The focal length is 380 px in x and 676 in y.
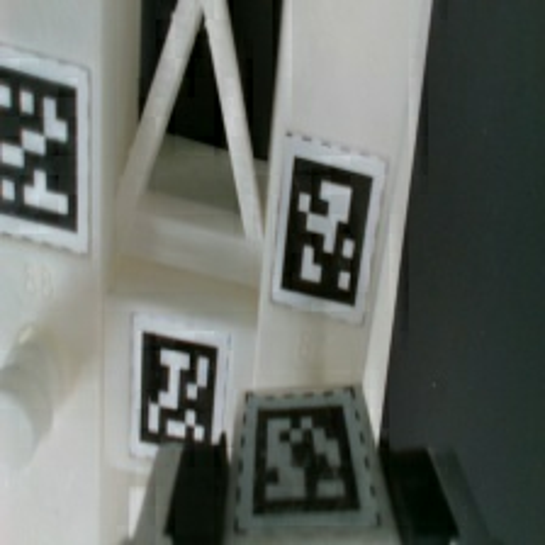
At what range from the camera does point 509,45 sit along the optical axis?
0.601 feet

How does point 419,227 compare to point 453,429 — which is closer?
point 419,227

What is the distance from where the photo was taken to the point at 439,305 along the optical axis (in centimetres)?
21.2

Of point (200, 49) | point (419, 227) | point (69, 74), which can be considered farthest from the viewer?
point (419, 227)

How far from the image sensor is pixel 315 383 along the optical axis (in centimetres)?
10.0

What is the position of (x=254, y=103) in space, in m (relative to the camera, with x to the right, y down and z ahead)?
(-0.011, -0.044, 0.182)

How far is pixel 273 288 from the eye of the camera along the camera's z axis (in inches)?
3.70

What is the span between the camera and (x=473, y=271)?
20.8cm

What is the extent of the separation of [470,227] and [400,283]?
0.129 ft

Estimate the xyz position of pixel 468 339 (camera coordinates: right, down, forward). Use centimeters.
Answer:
(10.8, 2.3, 21.7)

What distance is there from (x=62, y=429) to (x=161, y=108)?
0.054 metres

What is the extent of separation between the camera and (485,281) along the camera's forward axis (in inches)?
8.26

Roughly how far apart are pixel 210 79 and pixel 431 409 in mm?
163

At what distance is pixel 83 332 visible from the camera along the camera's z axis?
3.73 inches

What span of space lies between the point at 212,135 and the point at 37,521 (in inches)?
4.43

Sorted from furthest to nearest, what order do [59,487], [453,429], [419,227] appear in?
[453,429] > [419,227] > [59,487]

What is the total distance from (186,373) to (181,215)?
0.023 m

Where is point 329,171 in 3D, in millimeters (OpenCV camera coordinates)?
(12, -13, 89)

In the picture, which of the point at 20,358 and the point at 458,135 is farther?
the point at 458,135

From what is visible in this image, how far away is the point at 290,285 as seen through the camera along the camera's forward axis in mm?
94

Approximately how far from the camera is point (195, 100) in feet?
0.586

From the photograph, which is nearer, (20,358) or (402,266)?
(20,358)

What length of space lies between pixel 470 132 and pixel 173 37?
158mm
